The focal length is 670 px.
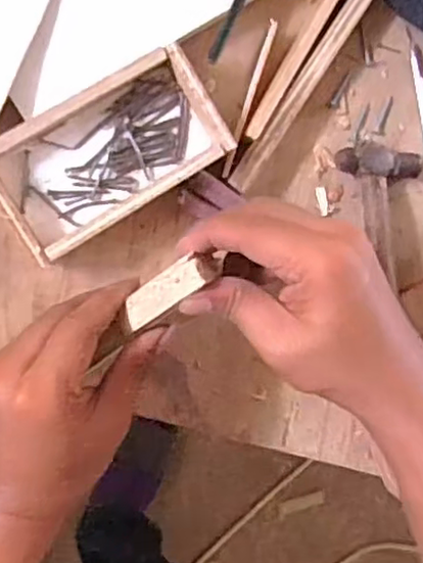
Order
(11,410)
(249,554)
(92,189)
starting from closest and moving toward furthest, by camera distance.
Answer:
(11,410) < (92,189) < (249,554)

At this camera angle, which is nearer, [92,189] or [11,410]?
[11,410]

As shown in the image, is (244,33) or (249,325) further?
(244,33)

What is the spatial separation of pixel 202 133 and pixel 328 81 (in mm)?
105

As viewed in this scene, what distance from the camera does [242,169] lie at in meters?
0.438

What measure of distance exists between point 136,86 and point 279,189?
12.4 centimetres

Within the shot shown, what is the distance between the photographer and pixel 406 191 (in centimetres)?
48.2

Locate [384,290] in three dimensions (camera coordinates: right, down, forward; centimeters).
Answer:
(8.9, 0.4, 34.5)

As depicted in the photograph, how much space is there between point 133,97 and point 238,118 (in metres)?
0.073

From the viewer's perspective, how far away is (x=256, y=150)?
0.435 m

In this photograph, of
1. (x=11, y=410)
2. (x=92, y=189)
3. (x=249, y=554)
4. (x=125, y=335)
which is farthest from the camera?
(x=249, y=554)

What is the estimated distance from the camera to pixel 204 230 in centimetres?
34.7

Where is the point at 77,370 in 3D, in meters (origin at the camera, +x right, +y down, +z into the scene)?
(-0.068, 0.044, 0.346)

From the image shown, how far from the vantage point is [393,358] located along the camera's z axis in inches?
13.30

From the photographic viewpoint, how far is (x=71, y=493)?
0.373 meters

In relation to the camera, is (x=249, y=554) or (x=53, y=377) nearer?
(x=53, y=377)

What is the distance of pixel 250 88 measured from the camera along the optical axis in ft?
1.452

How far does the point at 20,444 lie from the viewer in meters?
0.349

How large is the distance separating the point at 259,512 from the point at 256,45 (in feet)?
3.094

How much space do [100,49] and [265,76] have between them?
0.365ft

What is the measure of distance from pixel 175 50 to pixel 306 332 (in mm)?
196

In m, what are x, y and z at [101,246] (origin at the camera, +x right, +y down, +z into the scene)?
(-0.074, -0.024, 0.452)

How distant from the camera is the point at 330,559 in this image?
124.9cm
